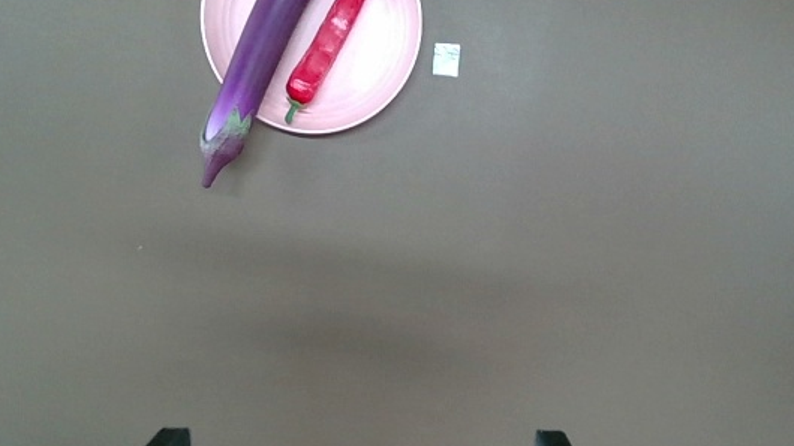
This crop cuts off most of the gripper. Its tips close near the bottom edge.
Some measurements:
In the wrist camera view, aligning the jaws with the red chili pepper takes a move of 5 cm left and 21 cm up.
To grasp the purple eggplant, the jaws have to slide left.
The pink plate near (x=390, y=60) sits 43 cm from the gripper's fingertips.
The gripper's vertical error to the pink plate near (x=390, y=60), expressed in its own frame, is 18 cm up.
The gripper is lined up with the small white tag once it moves 5 cm right and 18 cm up.
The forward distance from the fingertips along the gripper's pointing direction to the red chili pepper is 38 cm.
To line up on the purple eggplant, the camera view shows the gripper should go up.
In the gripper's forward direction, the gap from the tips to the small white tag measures 40 cm.
